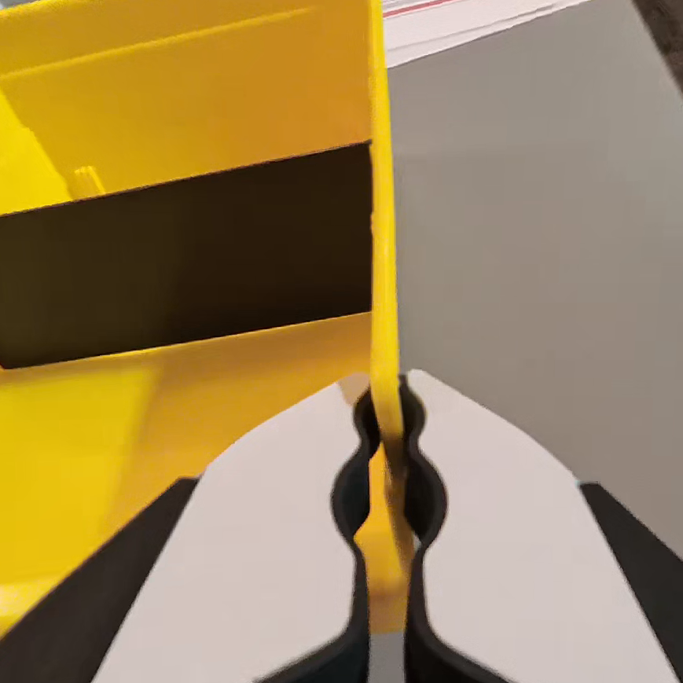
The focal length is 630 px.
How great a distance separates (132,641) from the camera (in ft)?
0.229

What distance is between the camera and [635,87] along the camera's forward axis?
0.365 meters

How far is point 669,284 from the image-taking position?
257 millimetres

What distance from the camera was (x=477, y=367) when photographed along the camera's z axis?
0.251 metres
